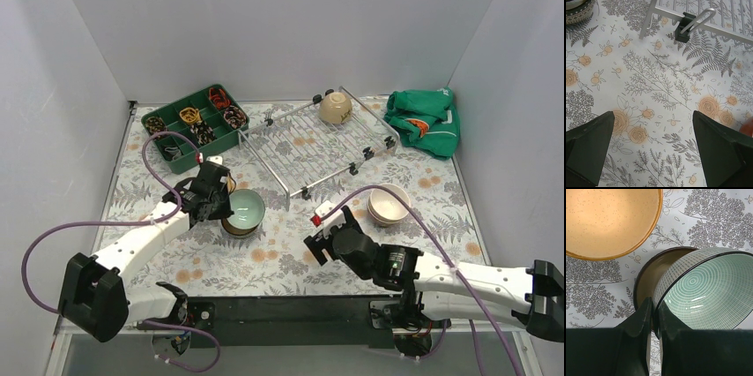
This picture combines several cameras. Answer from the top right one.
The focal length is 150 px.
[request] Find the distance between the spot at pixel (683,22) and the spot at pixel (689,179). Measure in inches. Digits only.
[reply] 9.8
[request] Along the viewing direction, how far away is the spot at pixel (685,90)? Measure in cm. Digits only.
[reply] 28.8
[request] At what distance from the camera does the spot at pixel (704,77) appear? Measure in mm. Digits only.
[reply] 304
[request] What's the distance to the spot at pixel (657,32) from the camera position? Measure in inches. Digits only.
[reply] 11.8
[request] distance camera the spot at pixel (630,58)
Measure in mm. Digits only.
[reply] 274
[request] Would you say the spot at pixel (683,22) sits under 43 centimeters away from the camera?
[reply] yes
